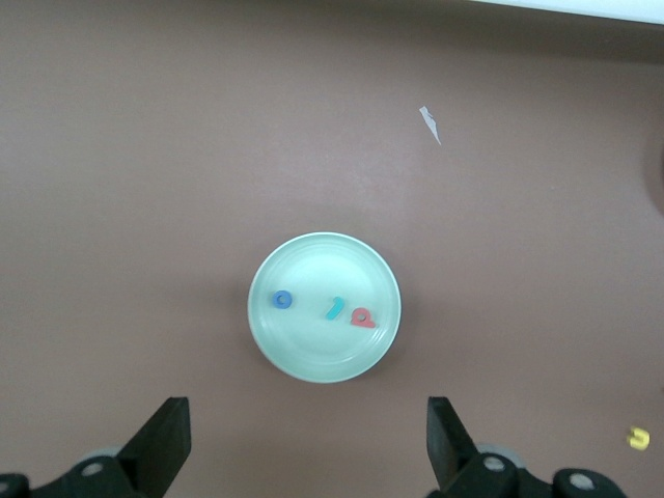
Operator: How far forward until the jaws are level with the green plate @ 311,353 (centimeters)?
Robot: 37.1 centimeters
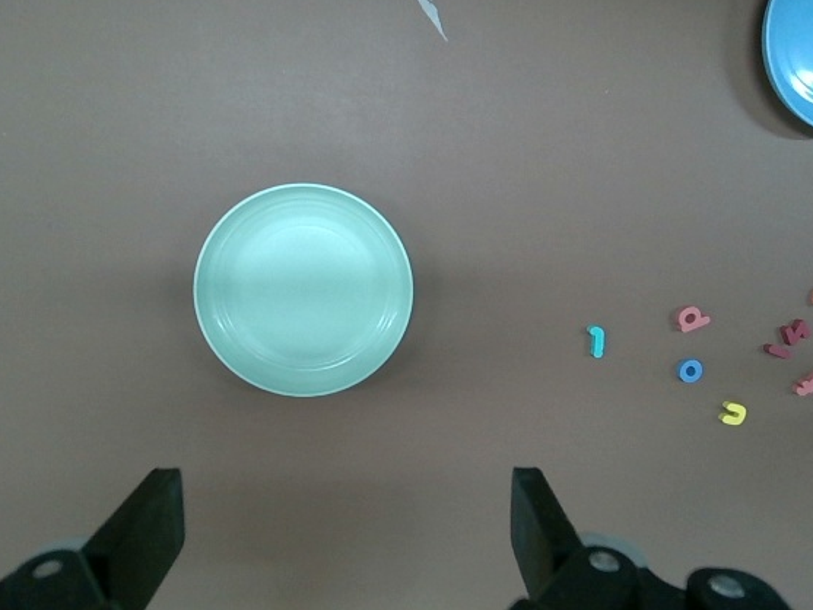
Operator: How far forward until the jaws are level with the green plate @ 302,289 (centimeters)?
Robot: 37.1 centimeters
